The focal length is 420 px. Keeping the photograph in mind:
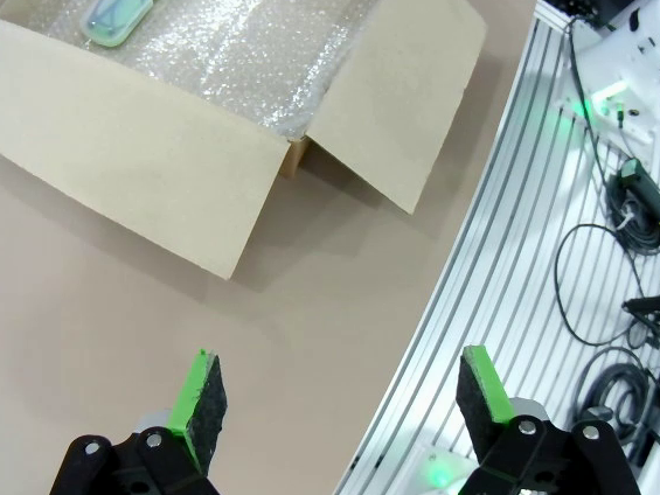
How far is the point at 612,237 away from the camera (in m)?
0.631

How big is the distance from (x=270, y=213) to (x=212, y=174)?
3.50 inches

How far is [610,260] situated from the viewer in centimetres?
62.3

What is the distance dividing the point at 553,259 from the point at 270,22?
530 mm

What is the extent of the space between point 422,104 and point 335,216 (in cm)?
13.3

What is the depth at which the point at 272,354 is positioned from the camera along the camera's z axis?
14.91 inches

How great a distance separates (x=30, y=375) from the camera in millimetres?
338

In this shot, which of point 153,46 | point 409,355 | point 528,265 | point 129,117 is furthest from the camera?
point 528,265

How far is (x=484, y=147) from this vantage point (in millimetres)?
439

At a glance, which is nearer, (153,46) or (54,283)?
(54,283)

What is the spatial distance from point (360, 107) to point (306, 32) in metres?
0.165

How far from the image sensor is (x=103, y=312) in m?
0.360

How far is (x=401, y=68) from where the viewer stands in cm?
33.9

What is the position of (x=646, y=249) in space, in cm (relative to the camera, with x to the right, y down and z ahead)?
(57.9, 0.5, 62.2)

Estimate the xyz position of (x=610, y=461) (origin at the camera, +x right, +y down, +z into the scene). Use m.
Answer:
(0.067, 0.051, 0.075)

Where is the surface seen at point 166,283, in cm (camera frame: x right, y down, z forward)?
(-15.2, 3.3, 37.3)

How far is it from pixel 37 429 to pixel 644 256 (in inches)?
37.41

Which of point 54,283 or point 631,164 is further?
point 631,164

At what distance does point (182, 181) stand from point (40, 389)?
261 millimetres

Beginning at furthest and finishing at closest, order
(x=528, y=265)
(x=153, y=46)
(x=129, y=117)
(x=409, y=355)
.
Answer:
(x=528, y=265)
(x=409, y=355)
(x=153, y=46)
(x=129, y=117)

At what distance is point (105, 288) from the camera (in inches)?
14.32

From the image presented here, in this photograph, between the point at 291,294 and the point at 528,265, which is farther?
the point at 528,265

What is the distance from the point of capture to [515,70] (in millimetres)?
461
